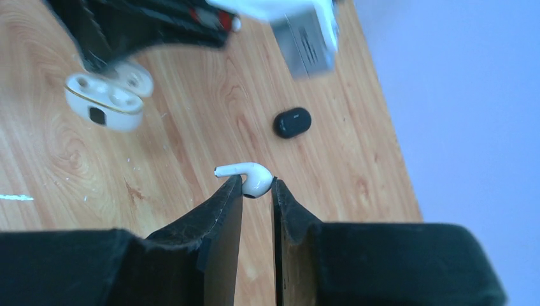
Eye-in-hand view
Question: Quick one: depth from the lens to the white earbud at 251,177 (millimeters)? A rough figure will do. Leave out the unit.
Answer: 139

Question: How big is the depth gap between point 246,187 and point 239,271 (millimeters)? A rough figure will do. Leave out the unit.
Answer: 43

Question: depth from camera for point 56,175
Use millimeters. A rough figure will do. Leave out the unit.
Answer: 257

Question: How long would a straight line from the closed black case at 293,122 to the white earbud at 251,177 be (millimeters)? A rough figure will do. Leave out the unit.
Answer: 264

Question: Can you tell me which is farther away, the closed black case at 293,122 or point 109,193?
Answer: closed black case at 293,122

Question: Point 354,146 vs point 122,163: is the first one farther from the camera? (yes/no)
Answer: yes

